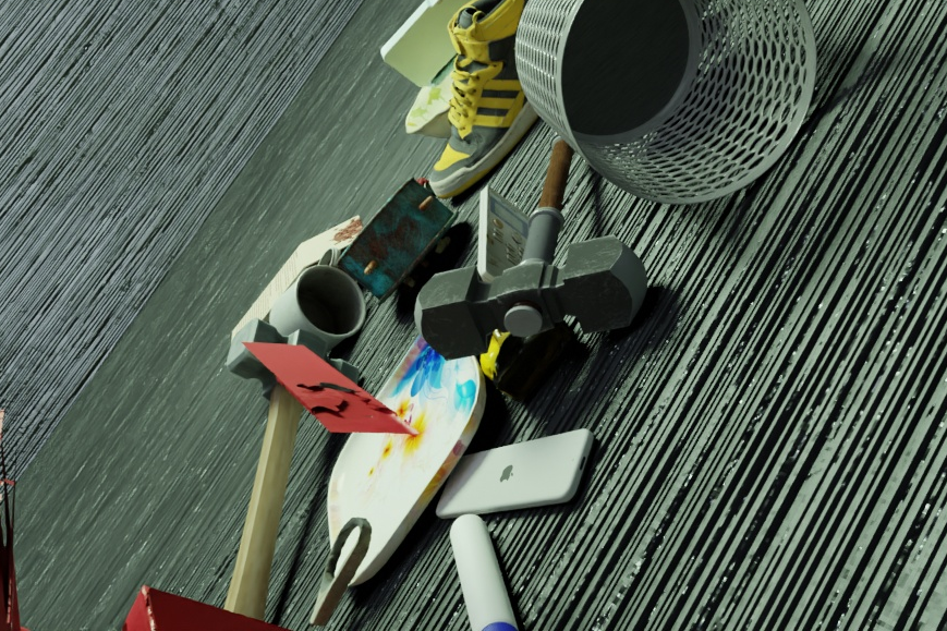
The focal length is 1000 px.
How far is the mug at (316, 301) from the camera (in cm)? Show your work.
Endpoints: (344, 271), (285, 337)
Physical span ≈ 9.6 cm
Apparent span = √((344 - 285)² + (337 - 271)²) = 89 px
Depth = focal length × physical span / apparent span = 1000 × 9.6 / 89 = 107.9 cm
